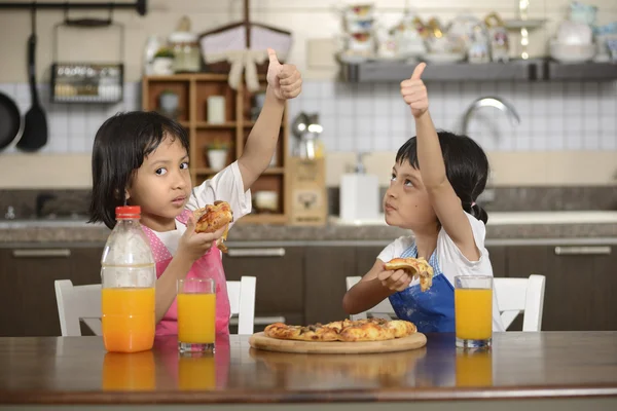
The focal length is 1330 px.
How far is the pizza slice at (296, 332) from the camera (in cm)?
224.6
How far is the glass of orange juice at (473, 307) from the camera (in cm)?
226.9
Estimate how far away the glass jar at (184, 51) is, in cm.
516.8
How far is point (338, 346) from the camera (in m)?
2.202
